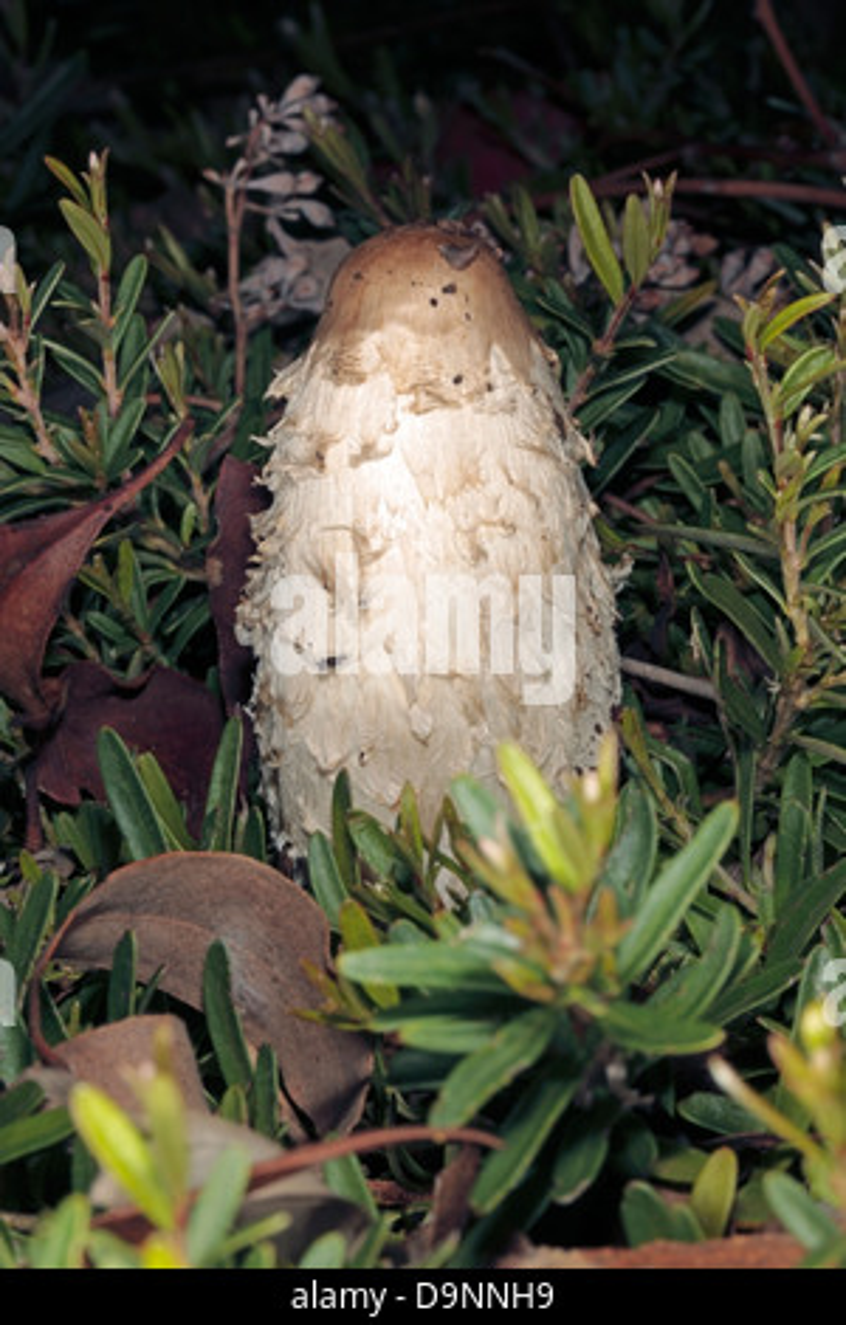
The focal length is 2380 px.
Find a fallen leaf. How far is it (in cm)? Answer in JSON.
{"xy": [252, 951], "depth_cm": 38.5}
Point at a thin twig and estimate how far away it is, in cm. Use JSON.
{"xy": [669, 678], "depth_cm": 45.4}
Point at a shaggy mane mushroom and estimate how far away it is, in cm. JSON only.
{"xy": [421, 545], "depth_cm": 40.6}
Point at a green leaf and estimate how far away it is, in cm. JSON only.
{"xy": [675, 892], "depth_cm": 32.7}
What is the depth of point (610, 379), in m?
0.466
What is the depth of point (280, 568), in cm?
42.2
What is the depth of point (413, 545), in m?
0.406
